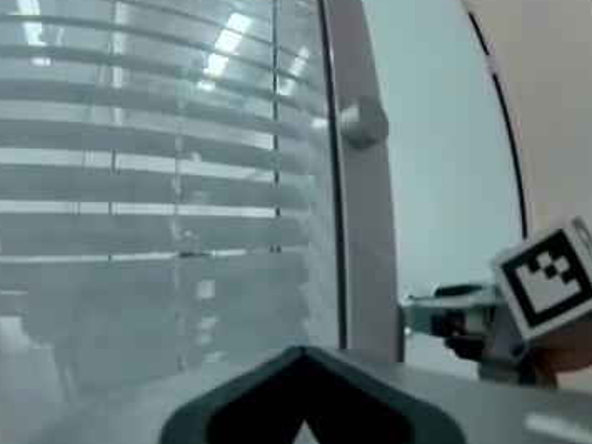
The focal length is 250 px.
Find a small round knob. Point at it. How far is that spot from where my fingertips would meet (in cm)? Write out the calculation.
Where the fingertips would meet: at (308, 338), depth ≈ 11.0 cm
Small round knob: at (362, 121), depth ≈ 12.3 cm
Ahead = object depth − fingertip depth = 12.3 − 11.0 = 1.3 cm
Right of the fingertips ≈ 2.9 cm
Down from the fingertips ≈ -10.7 cm
Distance = √(ahead² + right² + down²) = √(1.3² + 2.9² + (-10.7)²) = 11.2 cm
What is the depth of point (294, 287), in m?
0.12
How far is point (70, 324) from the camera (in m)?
0.07
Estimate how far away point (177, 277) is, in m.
0.09
